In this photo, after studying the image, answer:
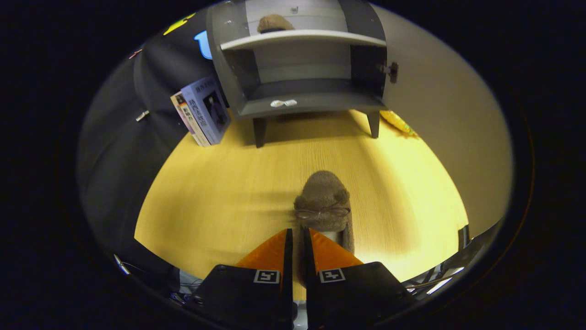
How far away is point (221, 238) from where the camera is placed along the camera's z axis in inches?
9.56

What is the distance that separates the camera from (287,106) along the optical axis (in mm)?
299

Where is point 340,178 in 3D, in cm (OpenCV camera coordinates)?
(9.5, 1.9, 31.4)

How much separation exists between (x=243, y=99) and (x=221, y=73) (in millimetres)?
114

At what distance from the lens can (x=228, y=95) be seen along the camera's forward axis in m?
0.25

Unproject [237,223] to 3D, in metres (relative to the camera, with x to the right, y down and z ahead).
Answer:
(-0.117, 0.120, 0.265)

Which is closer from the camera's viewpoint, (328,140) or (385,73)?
(385,73)

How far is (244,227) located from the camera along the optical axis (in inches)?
10.24

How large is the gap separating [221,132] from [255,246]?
0.44m

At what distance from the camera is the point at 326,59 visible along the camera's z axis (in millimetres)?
402

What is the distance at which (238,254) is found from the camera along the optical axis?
8.70 inches

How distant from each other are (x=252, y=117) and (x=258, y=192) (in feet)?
0.63

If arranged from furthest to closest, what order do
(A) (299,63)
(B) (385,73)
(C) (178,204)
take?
(A) (299,63) → (C) (178,204) → (B) (385,73)

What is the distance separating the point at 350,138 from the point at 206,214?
1.425ft

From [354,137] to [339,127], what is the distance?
6.5 cm

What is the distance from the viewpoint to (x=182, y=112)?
1.042 feet

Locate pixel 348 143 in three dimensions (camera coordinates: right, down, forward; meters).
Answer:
(0.140, -0.087, 0.386)

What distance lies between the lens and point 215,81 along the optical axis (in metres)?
0.38

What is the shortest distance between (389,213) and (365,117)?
1.286 feet

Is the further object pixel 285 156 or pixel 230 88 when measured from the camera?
pixel 285 156

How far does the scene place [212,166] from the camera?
0.38 metres

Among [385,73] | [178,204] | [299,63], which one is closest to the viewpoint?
[385,73]

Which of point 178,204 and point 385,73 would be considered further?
point 178,204
